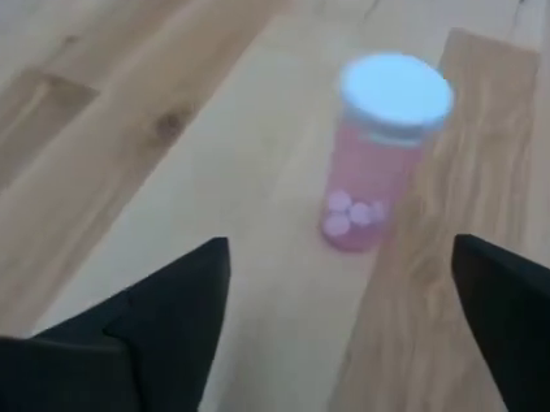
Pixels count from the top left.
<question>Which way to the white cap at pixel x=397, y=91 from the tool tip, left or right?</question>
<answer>right</answer>
